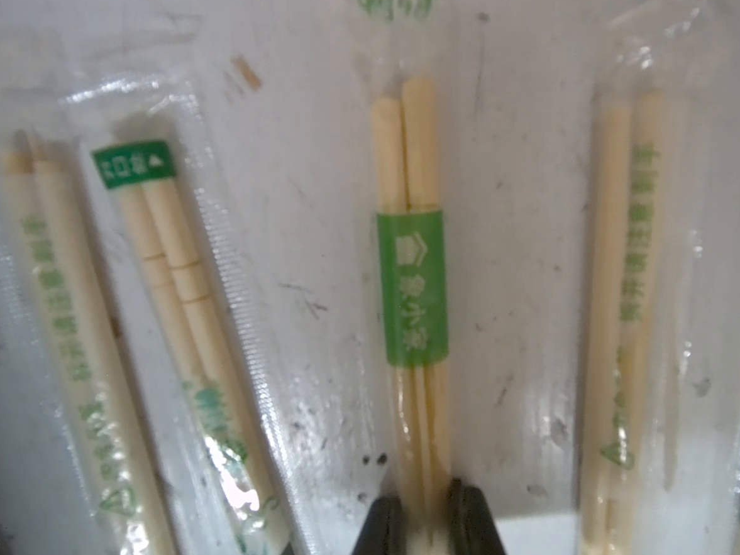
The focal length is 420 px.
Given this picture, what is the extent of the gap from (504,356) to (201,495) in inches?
2.75

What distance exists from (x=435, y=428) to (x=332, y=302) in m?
0.03

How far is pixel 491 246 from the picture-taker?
77 mm

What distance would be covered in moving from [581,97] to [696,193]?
0.03 meters

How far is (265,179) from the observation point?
0.08m

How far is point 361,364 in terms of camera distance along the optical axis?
0.08 m

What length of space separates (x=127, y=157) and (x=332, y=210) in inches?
1.35

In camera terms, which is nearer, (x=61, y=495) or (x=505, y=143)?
(x=505, y=143)

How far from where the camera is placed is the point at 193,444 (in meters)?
0.09

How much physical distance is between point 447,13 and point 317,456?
0.08 m

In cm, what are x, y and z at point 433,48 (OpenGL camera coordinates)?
(1.1, 3.5, -7.0)

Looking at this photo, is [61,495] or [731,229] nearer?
[731,229]

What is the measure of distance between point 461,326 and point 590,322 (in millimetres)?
25

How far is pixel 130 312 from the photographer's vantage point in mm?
85

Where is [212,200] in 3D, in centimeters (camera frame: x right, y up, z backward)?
(-2.7, 1.3, -7.9)

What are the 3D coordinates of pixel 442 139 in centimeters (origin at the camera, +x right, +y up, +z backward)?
(1.3, 2.2, -7.3)

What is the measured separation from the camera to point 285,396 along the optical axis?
0.286 ft

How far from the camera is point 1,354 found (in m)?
0.09

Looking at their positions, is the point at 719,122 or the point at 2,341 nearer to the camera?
the point at 719,122

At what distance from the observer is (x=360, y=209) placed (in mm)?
77

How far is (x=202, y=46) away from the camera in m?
0.07
